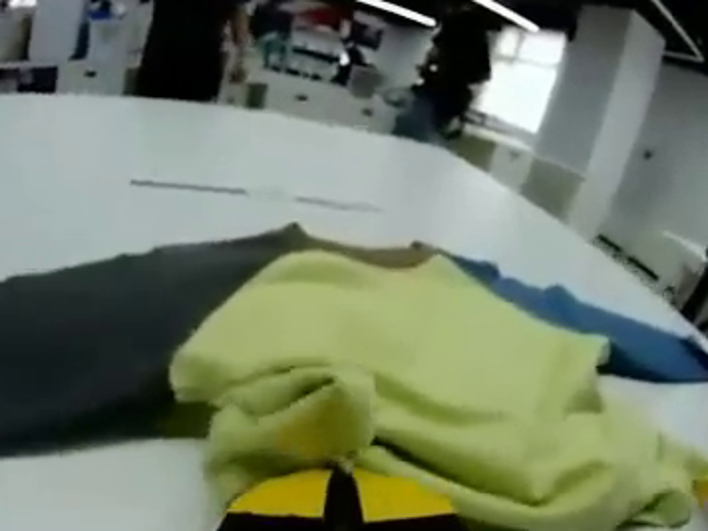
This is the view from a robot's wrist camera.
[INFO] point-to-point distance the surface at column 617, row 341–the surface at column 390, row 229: 0.257m
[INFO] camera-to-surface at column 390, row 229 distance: 0.444m
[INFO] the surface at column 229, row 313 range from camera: 0.223m
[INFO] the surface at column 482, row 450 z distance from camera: 0.149m
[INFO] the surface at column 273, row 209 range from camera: 0.409m
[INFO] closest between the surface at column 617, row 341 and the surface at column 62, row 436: The surface at column 62, row 436
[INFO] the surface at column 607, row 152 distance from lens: 3.906m
